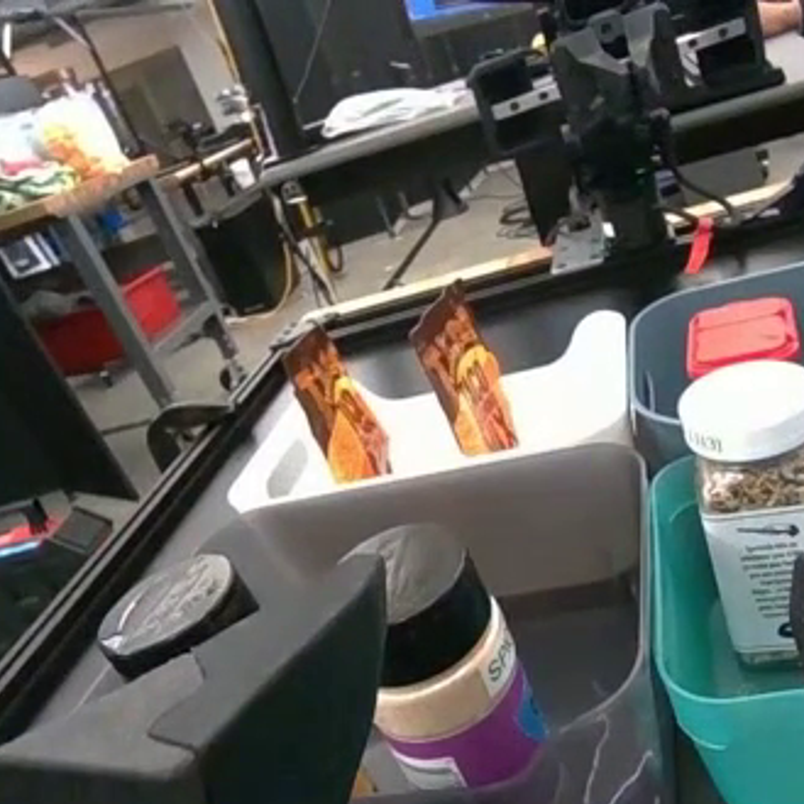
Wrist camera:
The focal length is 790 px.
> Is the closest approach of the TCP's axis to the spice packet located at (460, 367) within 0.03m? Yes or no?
no
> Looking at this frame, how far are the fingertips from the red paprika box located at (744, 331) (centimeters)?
27.4
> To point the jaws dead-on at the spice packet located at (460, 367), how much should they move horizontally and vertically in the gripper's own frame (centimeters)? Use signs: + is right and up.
[-4.1, -4.2]
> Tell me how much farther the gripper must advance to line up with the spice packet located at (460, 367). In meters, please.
0.286
